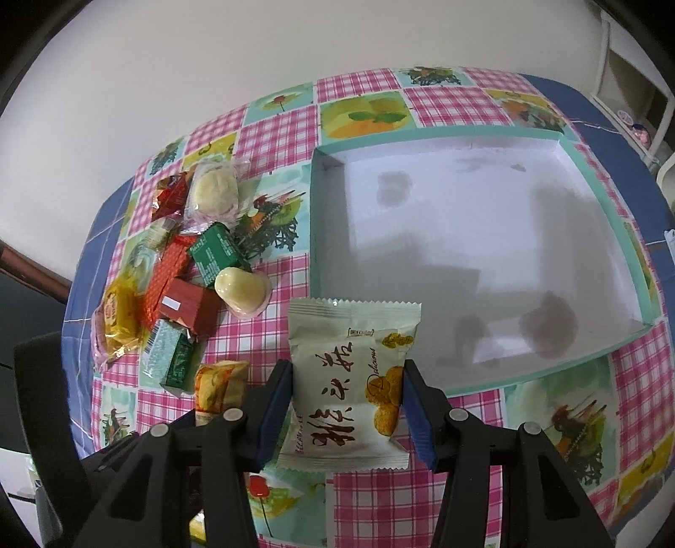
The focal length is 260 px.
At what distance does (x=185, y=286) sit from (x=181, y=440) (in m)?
0.192

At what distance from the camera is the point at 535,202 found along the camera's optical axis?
0.601 ft

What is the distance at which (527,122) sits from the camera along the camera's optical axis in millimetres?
213

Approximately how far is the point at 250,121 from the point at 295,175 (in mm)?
173

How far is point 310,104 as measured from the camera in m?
0.300

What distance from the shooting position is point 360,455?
0.353 feet

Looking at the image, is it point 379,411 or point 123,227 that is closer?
point 379,411

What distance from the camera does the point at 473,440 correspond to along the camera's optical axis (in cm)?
6.4

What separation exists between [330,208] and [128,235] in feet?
1.267

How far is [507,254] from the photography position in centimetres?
17.7

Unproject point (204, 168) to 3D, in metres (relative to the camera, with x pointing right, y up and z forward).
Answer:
(-0.164, 0.152, 0.250)

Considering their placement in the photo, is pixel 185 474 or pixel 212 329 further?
pixel 212 329

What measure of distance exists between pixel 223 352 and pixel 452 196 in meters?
0.249

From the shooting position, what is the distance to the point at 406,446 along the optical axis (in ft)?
0.494

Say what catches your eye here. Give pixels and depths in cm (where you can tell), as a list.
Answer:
- cream pudding cup (241, 289): 19.5 cm
- white tray (317, 236): 21.8 cm
- pale green cookie packet (352, 379): 11.6 cm
- wrapped pastry (213, 191): 24.4 cm
- yellow packet (118, 319)

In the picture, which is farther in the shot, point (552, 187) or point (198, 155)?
point (198, 155)

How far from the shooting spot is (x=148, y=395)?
21.9 cm

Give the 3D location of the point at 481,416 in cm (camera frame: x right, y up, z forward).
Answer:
(9.6, -8.3, 14.7)
